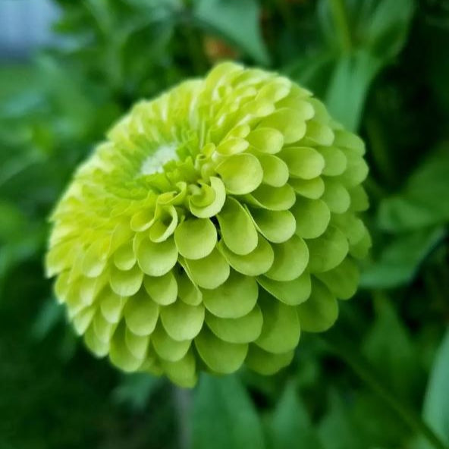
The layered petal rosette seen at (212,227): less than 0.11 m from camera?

no

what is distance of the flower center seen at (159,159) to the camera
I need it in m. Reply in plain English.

The z-distance from the camera to the flower center seen at (159,159) is 0.251 m.

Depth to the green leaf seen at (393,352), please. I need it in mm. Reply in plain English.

Relative to the camera, the green leaf seen at (393,352) sits at a depth of 338 mm.

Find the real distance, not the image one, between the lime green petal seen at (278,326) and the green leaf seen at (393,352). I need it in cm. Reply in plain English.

The direct distance between the lime green petal seen at (278,326) and the green leaf seen at (393,352) works out to 11.7 cm.

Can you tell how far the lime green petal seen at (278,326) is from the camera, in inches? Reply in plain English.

The lime green petal seen at (278,326) is at a depth of 9.1 in.

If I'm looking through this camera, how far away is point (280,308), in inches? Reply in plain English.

From the lens, point (280,308) is about 9.1 in away.

